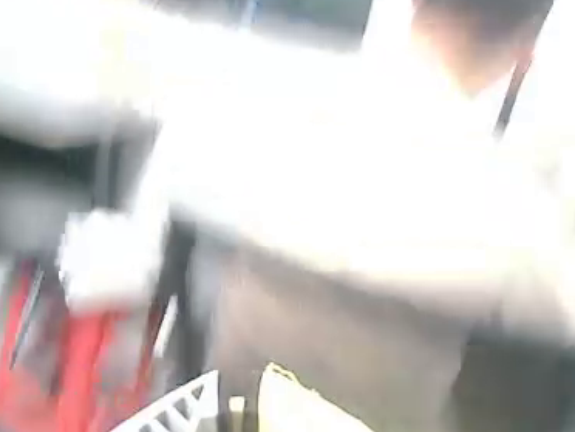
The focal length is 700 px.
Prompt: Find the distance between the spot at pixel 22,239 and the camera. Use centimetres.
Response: about 172.8 cm

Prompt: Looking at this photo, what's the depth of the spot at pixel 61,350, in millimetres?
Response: about 1474 mm

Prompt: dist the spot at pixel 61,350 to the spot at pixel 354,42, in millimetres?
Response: about 1327 mm

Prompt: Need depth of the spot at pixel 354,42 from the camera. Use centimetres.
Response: about 224.7 cm

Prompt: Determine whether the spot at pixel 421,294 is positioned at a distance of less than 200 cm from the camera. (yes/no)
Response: yes

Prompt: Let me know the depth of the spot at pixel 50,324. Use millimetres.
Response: about 1658 mm

